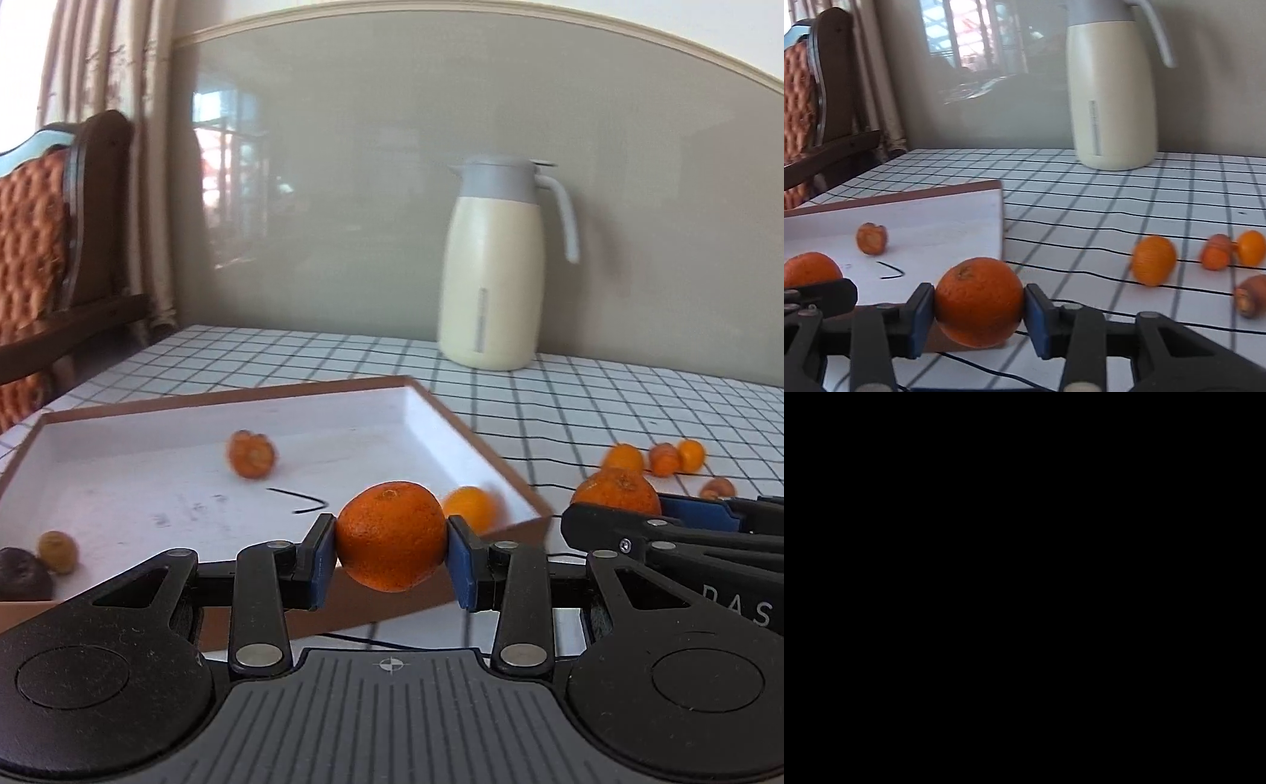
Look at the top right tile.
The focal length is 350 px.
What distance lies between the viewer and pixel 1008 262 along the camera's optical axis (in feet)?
1.093

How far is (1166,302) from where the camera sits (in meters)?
0.249

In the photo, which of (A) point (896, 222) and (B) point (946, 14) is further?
(B) point (946, 14)

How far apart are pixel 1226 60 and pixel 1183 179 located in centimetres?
23.7

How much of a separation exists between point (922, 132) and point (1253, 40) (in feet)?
2.500

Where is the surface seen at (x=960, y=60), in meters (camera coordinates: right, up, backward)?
(-0.137, 0.298, -0.733)

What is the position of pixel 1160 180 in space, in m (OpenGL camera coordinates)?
(0.189, 0.022, -0.471)

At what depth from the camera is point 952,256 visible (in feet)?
1.153

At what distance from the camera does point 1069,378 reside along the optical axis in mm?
63

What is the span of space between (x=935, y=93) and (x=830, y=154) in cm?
28.4

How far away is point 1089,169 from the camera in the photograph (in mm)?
544

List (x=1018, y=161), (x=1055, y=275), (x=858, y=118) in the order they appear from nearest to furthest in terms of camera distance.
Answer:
(x=1055, y=275)
(x=1018, y=161)
(x=858, y=118)

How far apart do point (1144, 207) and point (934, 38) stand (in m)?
0.610

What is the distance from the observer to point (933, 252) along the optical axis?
0.361 meters

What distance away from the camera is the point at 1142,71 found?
47.5 cm

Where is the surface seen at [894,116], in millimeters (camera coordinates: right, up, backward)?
(-327, 203, -841)

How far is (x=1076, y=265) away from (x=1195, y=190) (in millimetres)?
219

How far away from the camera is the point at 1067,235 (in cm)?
36.7

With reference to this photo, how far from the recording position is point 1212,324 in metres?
0.217

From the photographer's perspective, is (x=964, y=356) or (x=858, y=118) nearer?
(x=964, y=356)

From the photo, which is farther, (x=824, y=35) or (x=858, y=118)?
(x=858, y=118)

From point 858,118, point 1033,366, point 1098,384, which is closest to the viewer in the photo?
point 1098,384

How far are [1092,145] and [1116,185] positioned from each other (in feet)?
0.263
